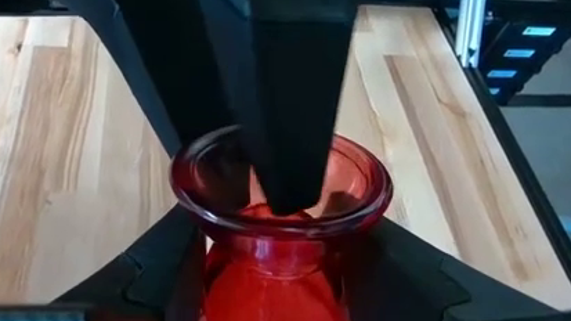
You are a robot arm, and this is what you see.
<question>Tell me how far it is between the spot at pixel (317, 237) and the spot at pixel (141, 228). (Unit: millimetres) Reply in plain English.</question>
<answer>A string stretched from the spot at pixel (317, 237) to the spot at pixel (141, 228) would measure 305 millimetres.</answer>
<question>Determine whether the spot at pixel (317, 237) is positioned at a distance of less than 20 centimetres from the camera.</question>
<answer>yes</answer>
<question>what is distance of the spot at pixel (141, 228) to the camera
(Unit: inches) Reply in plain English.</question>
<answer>The spot at pixel (141, 228) has a depth from the camera of 14.0 inches.</answer>
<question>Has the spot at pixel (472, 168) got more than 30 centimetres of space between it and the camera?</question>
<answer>yes</answer>
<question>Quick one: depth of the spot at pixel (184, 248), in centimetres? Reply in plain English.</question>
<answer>From the viewpoint of this photo, the spot at pixel (184, 248) is 7.6 centimetres away.</answer>
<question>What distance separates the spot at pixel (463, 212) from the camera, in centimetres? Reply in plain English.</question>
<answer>Looking through the camera, the spot at pixel (463, 212) is about 43.9 centimetres away.</answer>
